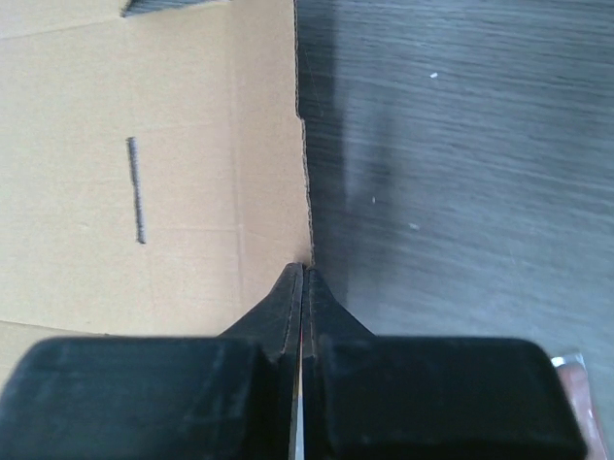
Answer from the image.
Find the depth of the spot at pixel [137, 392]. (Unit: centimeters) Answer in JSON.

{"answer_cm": 3.2}

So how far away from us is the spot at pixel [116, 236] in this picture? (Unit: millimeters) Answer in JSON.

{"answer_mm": 212}

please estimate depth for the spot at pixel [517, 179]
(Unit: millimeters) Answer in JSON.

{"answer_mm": 152}

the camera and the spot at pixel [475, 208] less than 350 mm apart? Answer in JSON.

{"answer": true}

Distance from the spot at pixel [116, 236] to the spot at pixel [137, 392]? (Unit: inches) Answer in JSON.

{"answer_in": 8.0}

